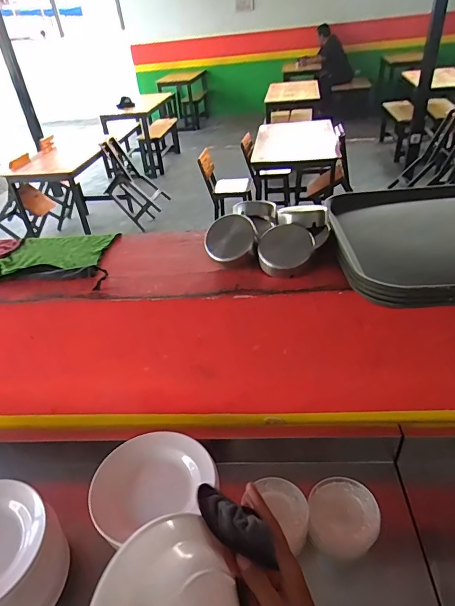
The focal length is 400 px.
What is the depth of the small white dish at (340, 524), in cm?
71.7
